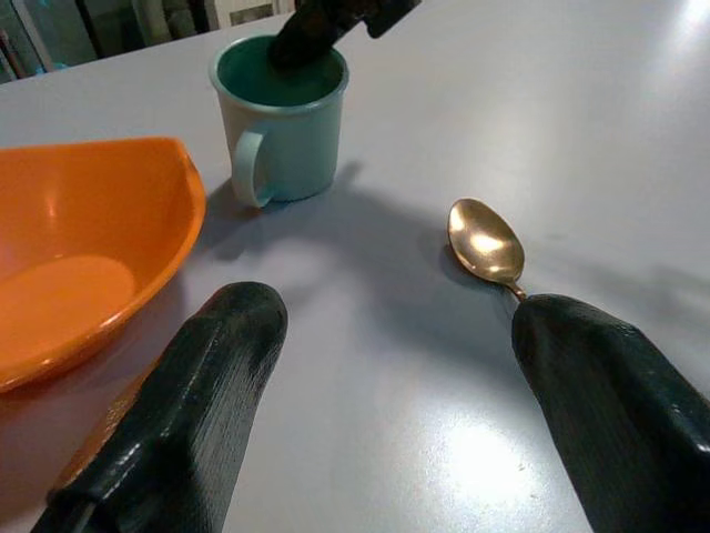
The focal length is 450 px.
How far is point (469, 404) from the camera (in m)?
0.19
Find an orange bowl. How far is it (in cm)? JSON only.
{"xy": [82, 233], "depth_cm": 25.8}
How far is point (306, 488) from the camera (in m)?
0.17
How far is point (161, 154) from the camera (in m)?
0.25
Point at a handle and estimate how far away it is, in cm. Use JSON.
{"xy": [627, 422], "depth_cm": 6.4}
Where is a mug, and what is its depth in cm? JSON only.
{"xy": [280, 116], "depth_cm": 25.5}
